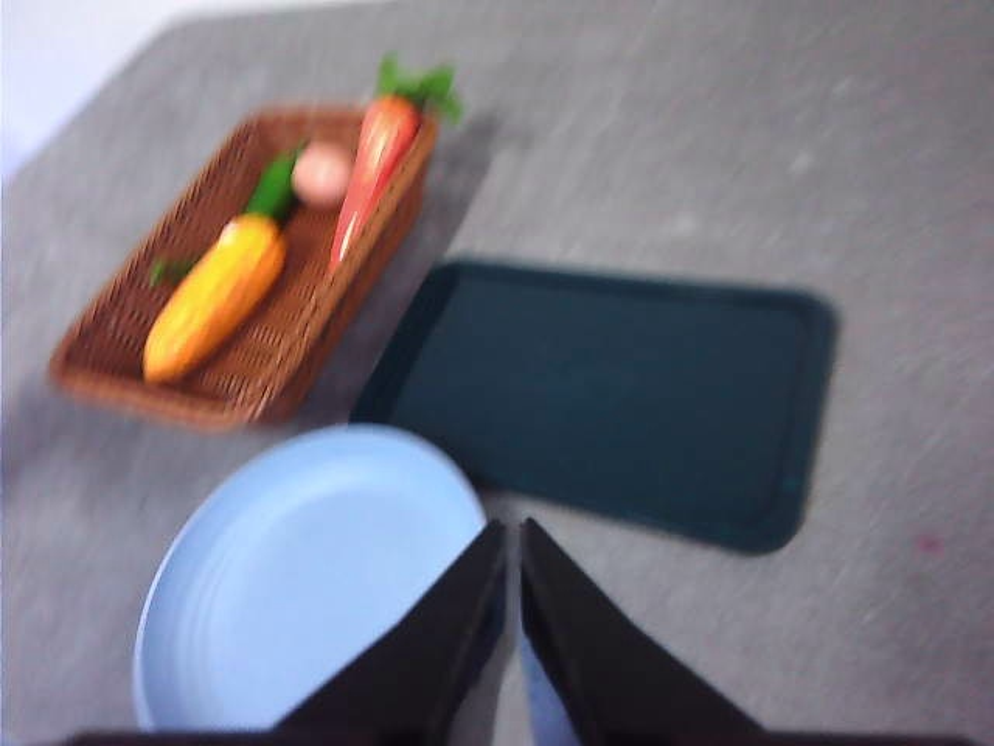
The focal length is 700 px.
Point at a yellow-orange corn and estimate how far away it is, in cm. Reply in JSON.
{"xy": [213, 296], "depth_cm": 49.1}
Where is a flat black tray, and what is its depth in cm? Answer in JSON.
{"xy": [604, 397], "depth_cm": 40.6}
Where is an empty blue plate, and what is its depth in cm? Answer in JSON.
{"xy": [312, 569], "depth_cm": 39.6}
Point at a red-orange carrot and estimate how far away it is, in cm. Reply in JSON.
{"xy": [365, 173], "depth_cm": 49.9}
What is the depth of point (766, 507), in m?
0.343
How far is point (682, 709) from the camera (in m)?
0.067
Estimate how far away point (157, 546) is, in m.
0.442
